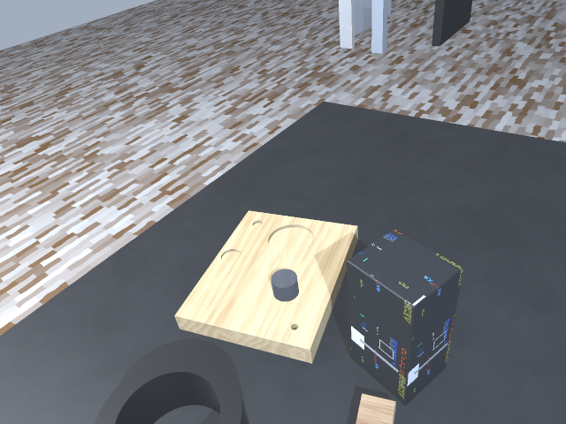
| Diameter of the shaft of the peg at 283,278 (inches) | 1.0 in |
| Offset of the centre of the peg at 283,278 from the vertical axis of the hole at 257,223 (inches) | 4.7 in |
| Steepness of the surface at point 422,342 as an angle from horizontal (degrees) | 90 deg |
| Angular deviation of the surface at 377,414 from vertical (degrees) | 90 deg |
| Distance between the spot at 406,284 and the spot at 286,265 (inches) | 7.4 in |
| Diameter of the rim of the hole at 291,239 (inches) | 2.1 in |
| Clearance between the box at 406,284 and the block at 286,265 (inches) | 1.2 in |
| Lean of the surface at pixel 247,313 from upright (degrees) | 90 deg |
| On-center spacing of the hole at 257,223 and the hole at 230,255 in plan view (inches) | 2.4 in |
